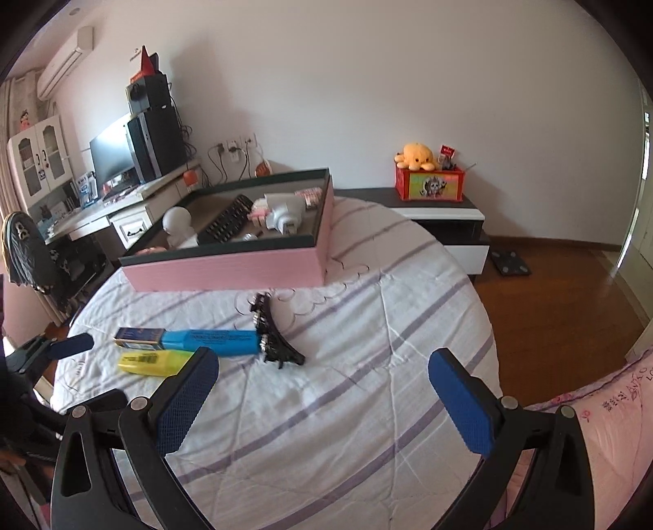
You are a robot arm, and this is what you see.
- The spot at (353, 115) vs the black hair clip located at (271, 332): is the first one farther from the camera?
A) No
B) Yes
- B
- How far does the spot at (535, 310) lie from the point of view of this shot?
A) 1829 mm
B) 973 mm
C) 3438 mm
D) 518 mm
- B
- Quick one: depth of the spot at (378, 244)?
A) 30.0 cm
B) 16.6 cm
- A
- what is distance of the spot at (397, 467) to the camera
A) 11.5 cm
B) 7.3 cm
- A
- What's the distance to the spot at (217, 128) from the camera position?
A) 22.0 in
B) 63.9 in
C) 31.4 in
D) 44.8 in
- D
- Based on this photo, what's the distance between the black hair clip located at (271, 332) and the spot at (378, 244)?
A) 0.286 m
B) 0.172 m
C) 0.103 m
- B
